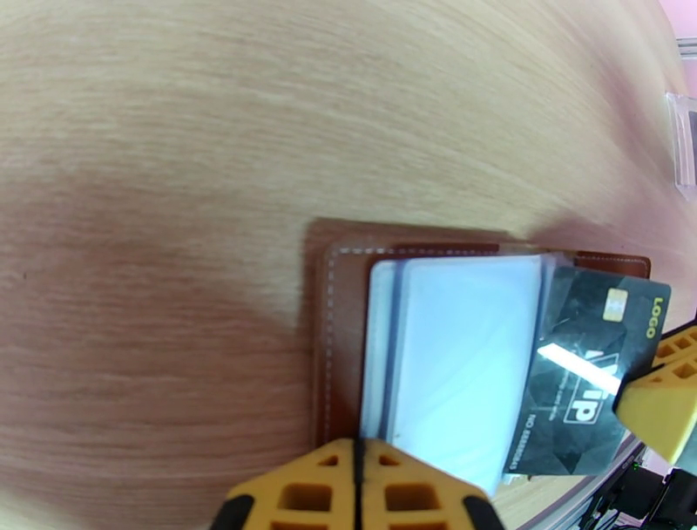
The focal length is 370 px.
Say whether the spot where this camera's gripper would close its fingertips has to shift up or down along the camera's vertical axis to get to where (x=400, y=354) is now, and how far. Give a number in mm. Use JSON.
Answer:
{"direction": "up", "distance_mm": 28}

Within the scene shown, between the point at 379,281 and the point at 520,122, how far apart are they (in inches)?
3.16

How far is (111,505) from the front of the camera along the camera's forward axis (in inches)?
2.52

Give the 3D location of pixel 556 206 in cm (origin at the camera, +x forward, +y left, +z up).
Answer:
(12.6, -8.0, 2.6)

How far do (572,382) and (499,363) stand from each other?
0.04 m

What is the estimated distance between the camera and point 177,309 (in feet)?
0.23

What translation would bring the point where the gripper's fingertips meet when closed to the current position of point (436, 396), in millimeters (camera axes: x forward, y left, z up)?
(4, -20, 15)

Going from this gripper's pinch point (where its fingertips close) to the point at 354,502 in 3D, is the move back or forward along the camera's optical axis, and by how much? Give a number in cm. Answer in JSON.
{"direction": "back", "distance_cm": 2.9}

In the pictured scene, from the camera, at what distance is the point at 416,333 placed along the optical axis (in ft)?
0.29

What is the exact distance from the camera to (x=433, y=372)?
0.09 meters

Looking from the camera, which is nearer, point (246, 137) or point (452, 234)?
point (246, 137)

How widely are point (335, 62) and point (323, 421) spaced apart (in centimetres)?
8.9

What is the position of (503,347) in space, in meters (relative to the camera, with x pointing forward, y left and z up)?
(0.102, -0.045, -0.023)

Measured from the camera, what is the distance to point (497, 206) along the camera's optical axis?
109 millimetres

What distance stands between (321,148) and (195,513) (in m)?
0.10

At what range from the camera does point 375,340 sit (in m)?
0.09

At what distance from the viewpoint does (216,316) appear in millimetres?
75

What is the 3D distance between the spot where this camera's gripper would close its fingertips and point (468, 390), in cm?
3.5

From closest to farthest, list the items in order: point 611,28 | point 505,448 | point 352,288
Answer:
point 352,288, point 505,448, point 611,28

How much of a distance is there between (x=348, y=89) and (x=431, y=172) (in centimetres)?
3.2

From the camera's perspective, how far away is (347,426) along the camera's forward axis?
88 mm

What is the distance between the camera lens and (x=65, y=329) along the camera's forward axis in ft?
0.19

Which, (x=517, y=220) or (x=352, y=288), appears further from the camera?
(x=517, y=220)

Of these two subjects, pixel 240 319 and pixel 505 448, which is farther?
pixel 505 448

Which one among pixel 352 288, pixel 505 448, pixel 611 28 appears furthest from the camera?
pixel 611 28

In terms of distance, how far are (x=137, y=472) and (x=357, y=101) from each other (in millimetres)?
108

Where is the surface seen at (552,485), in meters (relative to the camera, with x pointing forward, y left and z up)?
(0.176, -0.128, -0.137)
